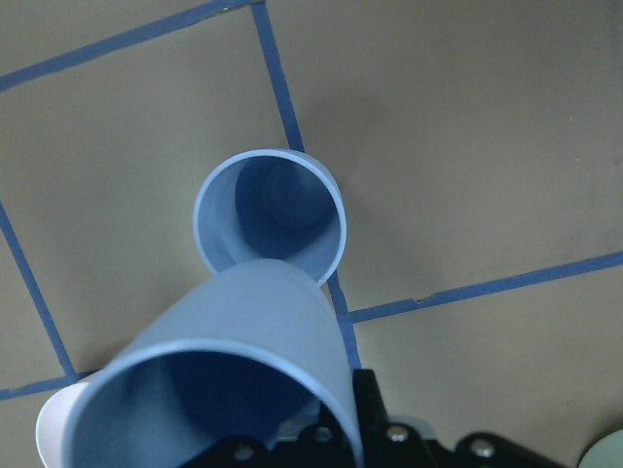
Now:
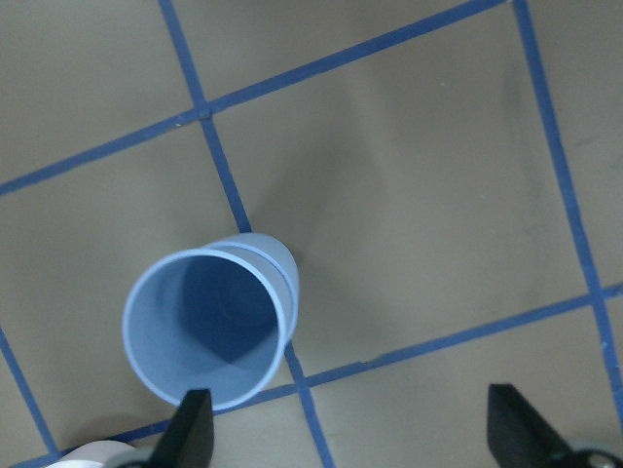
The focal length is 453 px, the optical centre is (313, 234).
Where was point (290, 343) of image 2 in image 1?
[336, 271]
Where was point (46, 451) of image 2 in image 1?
[62, 373]
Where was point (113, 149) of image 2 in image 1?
[149, 37]
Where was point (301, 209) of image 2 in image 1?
[362, 120]
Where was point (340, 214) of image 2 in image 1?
[406, 130]
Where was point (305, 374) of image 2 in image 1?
[348, 309]
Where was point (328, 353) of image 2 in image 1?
[377, 287]
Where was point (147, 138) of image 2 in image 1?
[189, 26]
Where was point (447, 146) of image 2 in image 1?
[541, 55]
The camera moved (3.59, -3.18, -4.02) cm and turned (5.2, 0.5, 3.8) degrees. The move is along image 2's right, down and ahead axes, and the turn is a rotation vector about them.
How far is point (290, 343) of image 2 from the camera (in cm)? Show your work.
In image 1: (336, 271)
Lens distortion: small
Without the rotation = (336, 271) rotated by (-5.2, -0.5, -3.8) degrees = (336, 311)
Parallax in x = 336 - 290 = 46 px
Pixels from centre = 336 - 313 = 23 px
Depth = (focal length * move right - pixels from centre * move ahead) / parallax = (453 * 3.59 - 23 * (-4.02)) / 46 = (1626.27 - (-92.46)) / 46 = 1718.73 / 46 = 37.4 cm
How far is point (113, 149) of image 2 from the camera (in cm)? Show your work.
In image 1: (149, 37)
Lens distortion: small
Without the rotation = (149, 37) rotated by (-5.2, -0.5, -3.8) degrees = (139, 94)
Parallax in y = 94 - 149 = -55 px
Pixels from centre = 94 - 234 = -140 px
Depth = (focal length * move down - pixels from centre * move ahead) / parallax = (453 * (-3.18) - (-140) * (-4.02)) / (-55) = (-1440.54 - 562.8) / (-55) = -2003.34 / (-55) = 36.4 cm
